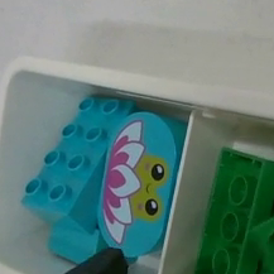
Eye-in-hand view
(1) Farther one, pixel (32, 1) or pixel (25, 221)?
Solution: pixel (32, 1)
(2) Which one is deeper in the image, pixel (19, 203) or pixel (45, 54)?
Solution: pixel (45, 54)
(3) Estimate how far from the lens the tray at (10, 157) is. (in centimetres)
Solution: 24.3
